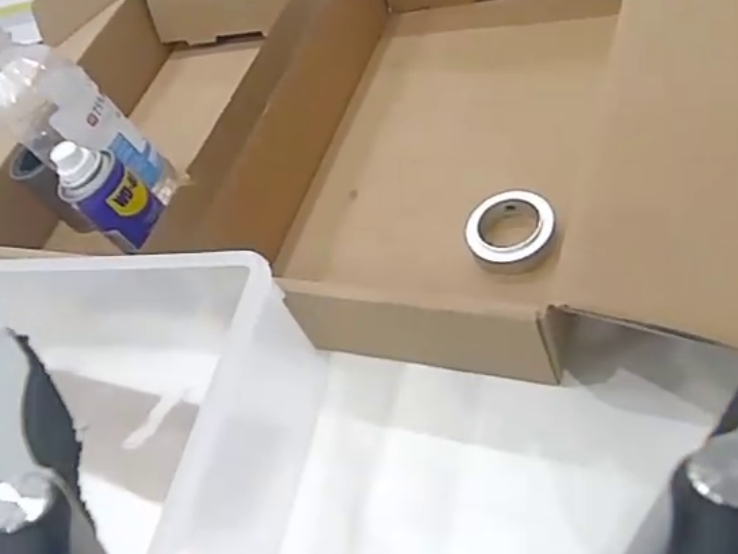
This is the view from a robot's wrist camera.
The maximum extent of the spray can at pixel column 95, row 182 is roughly 7.6 centimeters.
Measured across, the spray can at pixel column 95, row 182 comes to 4.2 centimeters.
